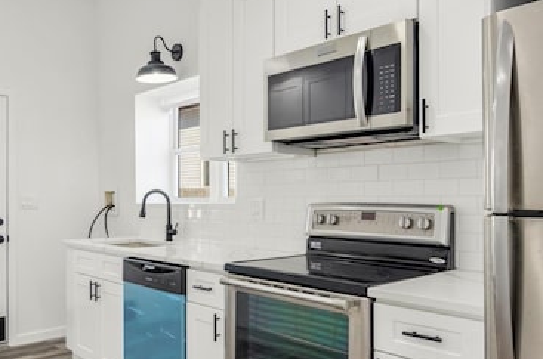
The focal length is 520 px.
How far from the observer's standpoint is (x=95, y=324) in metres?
3.40

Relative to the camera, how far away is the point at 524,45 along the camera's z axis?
1326mm

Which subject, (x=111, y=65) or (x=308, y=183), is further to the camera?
(x=111, y=65)

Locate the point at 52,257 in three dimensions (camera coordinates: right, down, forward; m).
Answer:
(-1.96, 0.70, 4.43)

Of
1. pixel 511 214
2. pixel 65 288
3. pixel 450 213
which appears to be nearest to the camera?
pixel 511 214

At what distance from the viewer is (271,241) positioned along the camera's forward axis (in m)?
3.09

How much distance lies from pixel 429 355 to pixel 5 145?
3.84m

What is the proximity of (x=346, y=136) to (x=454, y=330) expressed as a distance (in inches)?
42.4

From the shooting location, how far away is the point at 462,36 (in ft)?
6.60

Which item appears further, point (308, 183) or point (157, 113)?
point (157, 113)

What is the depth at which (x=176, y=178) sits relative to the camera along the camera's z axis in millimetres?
4240

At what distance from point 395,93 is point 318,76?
41 cm

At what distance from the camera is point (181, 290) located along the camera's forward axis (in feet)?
8.67

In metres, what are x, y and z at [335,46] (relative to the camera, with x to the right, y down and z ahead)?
(0.28, -0.59, 2.36)

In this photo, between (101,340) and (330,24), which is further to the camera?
(101,340)

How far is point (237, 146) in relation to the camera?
2883 mm

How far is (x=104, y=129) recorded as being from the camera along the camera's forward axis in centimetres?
466

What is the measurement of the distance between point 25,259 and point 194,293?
241cm

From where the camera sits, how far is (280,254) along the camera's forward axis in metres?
2.92

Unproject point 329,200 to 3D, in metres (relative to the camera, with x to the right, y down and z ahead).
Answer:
(0.30, 0.11, 2.79)

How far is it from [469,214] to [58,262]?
11.8 ft

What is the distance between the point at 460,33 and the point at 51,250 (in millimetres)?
3780

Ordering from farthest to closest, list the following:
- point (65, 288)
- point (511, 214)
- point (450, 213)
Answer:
point (65, 288) → point (450, 213) → point (511, 214)
